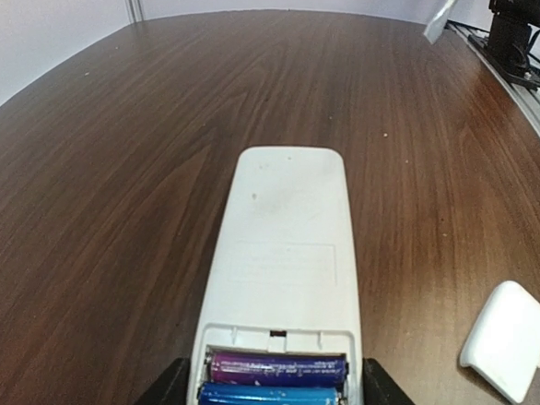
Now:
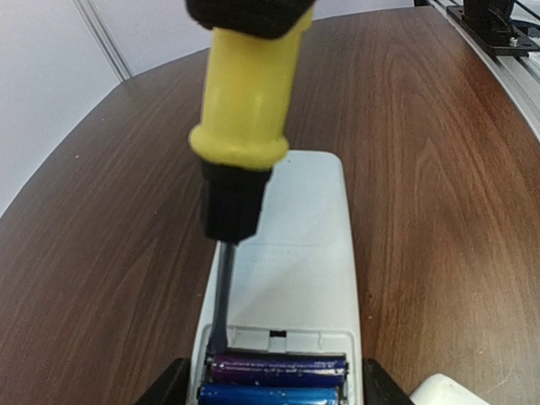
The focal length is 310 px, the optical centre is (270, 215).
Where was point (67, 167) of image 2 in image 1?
[75, 80]
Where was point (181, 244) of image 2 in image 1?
hidden
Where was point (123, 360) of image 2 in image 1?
[169, 254]
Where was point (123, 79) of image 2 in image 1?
[136, 21]
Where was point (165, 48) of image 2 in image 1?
[188, 1]
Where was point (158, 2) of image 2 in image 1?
out of view
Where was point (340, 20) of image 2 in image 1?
[370, 21]
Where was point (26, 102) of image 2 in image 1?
[38, 11]
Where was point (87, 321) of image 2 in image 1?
[113, 214]
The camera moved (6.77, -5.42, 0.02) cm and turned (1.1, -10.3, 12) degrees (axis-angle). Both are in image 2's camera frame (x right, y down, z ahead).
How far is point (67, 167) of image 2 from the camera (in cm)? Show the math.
Match in image 1: (75, 80)
Lens distortion: too large to triangulate
Depth by eye ~ 39.6 cm
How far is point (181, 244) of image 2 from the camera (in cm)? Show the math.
Match in image 1: hidden, so can't triangulate
Depth by eye ~ 19.9 cm
